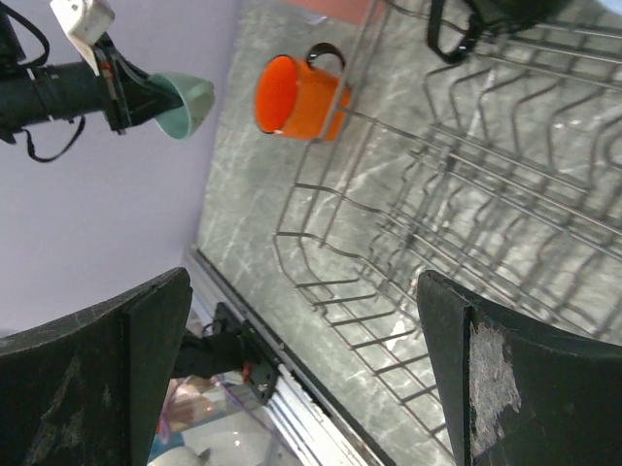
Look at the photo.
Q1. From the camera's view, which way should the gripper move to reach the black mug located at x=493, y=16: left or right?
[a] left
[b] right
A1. b

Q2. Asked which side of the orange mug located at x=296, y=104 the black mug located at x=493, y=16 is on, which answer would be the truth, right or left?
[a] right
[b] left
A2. a

